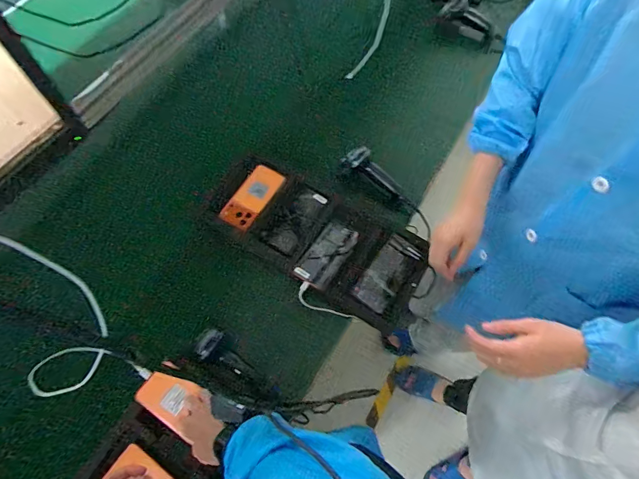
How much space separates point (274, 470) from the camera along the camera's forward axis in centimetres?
40.4

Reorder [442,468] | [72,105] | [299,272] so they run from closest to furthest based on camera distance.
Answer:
[72,105], [299,272], [442,468]

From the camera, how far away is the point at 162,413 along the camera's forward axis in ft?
2.09

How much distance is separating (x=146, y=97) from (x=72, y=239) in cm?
22.5

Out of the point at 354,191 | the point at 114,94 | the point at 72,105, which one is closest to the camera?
the point at 72,105

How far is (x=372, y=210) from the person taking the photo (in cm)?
85.4

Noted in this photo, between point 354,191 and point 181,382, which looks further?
point 354,191

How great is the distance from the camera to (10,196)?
41.0 centimetres

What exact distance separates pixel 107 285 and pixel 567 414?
0.73 m

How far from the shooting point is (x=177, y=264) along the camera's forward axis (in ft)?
2.44

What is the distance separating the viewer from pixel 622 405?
1.627 ft

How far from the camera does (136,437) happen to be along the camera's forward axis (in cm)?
64.1

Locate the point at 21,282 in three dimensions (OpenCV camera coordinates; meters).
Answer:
(-0.362, 0.053, 0.470)

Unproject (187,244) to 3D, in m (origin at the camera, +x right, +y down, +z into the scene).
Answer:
(-0.260, 0.010, 0.762)

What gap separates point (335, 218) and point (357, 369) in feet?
2.26

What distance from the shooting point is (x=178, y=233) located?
0.73 m

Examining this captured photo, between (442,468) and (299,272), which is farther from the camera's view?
(442,468)

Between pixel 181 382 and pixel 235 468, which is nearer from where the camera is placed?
pixel 235 468

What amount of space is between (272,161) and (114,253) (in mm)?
398

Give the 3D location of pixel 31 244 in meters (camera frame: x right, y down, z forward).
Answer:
(-0.354, 0.006, 0.477)

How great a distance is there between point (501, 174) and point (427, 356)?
2.885ft

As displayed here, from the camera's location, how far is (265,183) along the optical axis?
34.08 inches

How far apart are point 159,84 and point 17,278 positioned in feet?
1.05
